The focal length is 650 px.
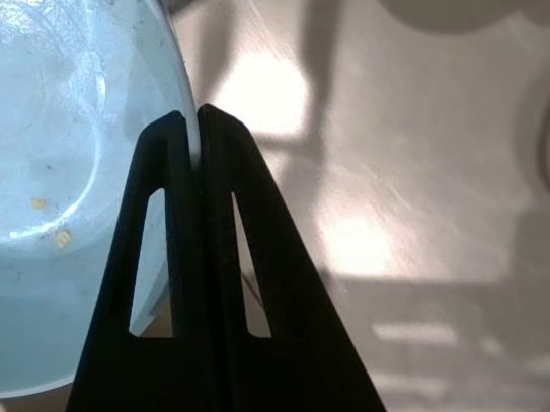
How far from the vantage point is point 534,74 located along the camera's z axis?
0.539 meters

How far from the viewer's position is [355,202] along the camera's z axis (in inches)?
23.28

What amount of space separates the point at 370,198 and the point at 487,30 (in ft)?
0.531

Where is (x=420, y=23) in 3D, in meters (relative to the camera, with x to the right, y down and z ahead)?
(0.113, -0.147, 0.545)

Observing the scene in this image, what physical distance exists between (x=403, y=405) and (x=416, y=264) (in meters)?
0.130

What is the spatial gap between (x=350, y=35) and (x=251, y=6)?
0.089 metres

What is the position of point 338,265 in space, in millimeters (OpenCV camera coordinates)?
(53, 52, 607)

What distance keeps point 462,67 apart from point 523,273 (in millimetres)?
173

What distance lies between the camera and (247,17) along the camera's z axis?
57.2cm

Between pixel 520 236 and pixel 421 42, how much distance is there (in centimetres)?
17.3

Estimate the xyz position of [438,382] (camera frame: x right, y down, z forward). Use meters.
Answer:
(0.135, 0.150, 0.613)

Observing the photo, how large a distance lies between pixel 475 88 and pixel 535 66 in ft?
0.143

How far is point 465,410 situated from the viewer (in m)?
0.614

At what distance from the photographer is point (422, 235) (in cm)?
58.6

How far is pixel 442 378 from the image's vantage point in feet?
2.006

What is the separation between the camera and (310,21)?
56.2 cm

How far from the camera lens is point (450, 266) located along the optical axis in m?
0.588

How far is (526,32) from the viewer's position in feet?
1.746
